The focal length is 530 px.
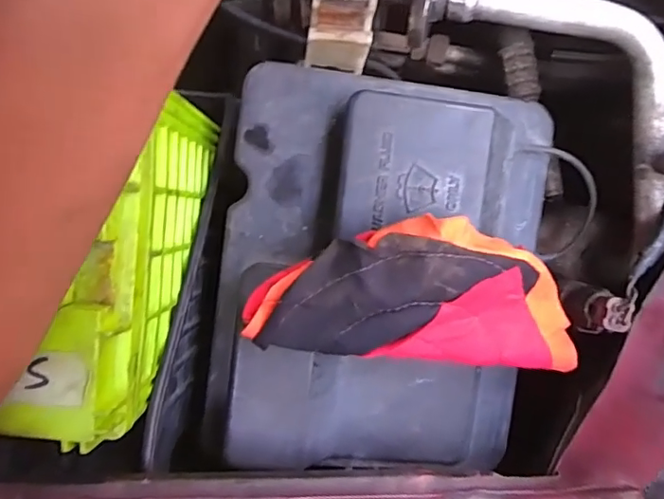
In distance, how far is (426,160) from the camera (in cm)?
28.6

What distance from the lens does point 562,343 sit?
0.950 ft

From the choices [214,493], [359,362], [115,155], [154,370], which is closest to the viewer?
[115,155]

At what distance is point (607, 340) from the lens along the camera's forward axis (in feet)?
0.95

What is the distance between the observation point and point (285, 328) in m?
0.26

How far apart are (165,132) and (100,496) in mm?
171

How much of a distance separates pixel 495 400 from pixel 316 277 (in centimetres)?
15.2

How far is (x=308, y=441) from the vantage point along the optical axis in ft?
0.96

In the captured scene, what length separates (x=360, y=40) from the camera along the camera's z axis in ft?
0.89

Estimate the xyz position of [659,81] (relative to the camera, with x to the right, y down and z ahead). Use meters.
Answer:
(0.170, -0.087, 0.272)

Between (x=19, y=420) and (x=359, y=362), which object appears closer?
(x=19, y=420)

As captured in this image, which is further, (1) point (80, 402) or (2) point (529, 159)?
(2) point (529, 159)

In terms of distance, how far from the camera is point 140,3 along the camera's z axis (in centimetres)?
10.9

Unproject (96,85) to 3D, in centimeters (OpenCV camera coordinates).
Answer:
(-5.2, -3.6, 11.7)

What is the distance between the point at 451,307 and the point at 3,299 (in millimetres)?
201

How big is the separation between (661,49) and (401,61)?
24.1 centimetres

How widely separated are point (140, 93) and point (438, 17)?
0.716 feet

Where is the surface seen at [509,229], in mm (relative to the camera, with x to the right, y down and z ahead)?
(108, -12, 320)

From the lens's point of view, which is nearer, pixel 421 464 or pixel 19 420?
pixel 19 420

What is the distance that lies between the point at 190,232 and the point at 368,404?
15.0 centimetres

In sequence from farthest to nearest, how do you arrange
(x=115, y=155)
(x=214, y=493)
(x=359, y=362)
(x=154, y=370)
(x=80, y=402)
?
(x=359, y=362) > (x=154, y=370) > (x=214, y=493) > (x=80, y=402) > (x=115, y=155)

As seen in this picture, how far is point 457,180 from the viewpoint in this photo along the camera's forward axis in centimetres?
28.7

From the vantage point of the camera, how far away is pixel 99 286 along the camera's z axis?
23.0 centimetres
